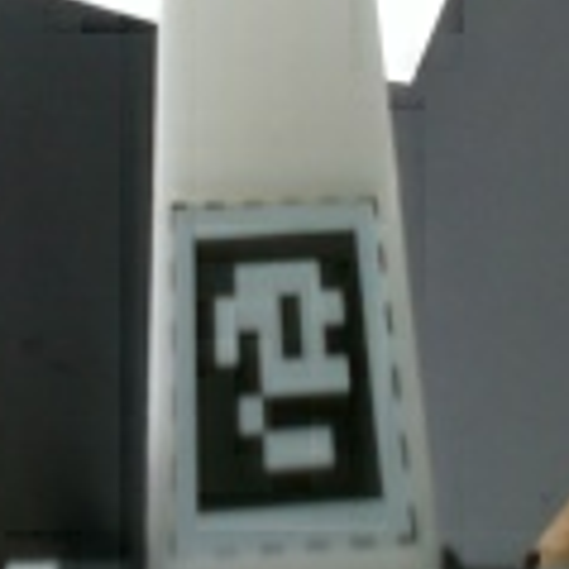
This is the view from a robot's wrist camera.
<question>How much larger is the depth of the point at 21,427 than that of the point at 88,279, in cm? No need to be exact.</question>
<answer>approx. 5 centimetres</answer>
<question>How much larger is the depth of the point at 59,537 than that of the point at 537,356, in cm? No need to be exact.</question>
<answer>approx. 8 centimetres</answer>
<question>How much larger is the depth of the point at 547,461 than that of the point at 408,7, in cm? No need to be exact.</question>
<answer>approx. 19 centimetres</answer>
<question>The point at 480,509 is how far from the camera, in cm? No need to be exact.</question>
<answer>approx. 39 centimetres</answer>
<question>How far apart are the point at 88,279 and the point at 480,509 in real space, point to point, in cm? No need to be exact.</question>
<answer>approx. 21 centimetres</answer>
